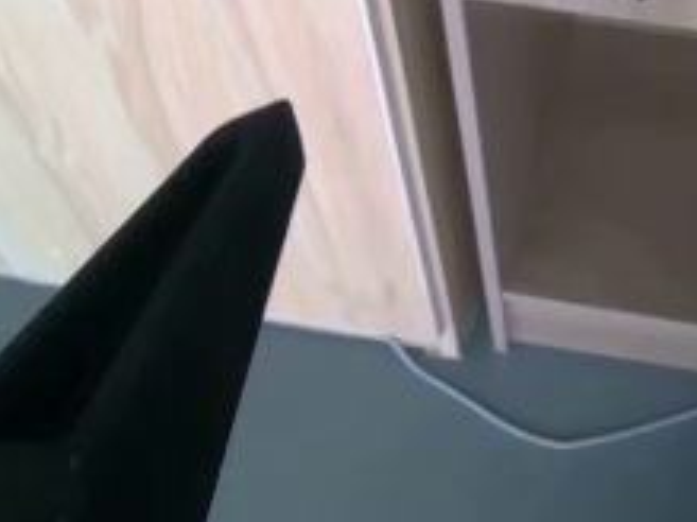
(1) Is it pixel (65, 36) or pixel (657, 77) that's closer to the camera?
Solution: Looks like pixel (65, 36).
(2) Is it pixel (81, 100) or pixel (517, 383) that's closer to the camera?
Solution: Looks like pixel (81, 100).
(3) Is it pixel (564, 281) or pixel (183, 97) that's closer to the camera?
Solution: Looks like pixel (183, 97).
(4) Where along the depth axis is pixel (319, 214), counting from the camera, in centimeters?
Solution: Maybe 94.8 cm.
(5) How far is pixel (564, 281) from pixel (65, 36), in centimeters?
Solution: It comes to 52.0 cm.
